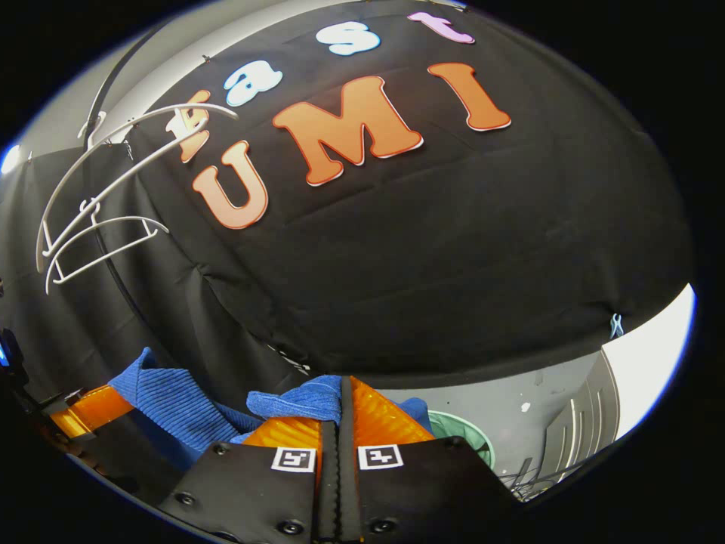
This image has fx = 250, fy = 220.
What's the distance from my viewpoint to the surface at (168, 252)? No need to be exact. Answer: Around 30 inches.
Calculate the distance from the surface at (330, 335) to the surface at (149, 199). No need to be exact. Answer: Around 43 inches.
Point to the garment, then give the depth in inches. Answer: (292, 400), 4 inches
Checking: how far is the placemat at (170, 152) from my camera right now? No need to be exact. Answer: Not in the image.
